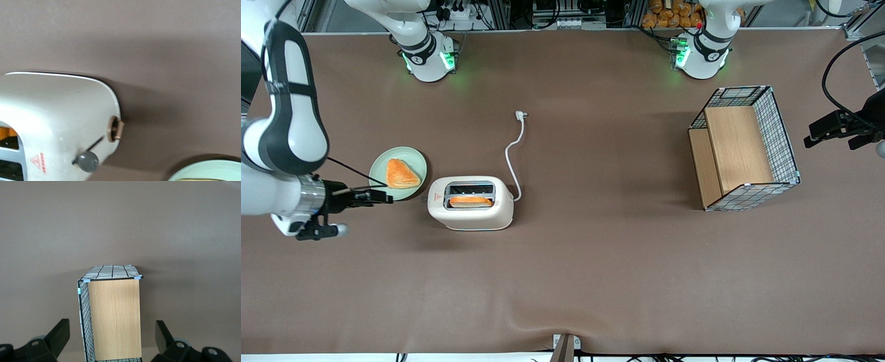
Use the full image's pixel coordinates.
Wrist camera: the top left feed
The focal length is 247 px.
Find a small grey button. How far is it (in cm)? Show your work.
Position in the image: (89, 161)
Edges: (78, 155), (97, 167)
Apparent span = sqrt((97 - 78)^2 + (167 - 155)^2) = 22 px
Real span ≈ 2.4 cm
Distance from the camera = focal length * real span / apparent span = 247 * 2.4 / 22 = 26.9 cm
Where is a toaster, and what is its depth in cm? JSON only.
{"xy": [27, 134], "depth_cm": 25.3}
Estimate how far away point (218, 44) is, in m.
0.331
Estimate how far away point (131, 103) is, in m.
0.389
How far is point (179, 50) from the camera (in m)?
0.347
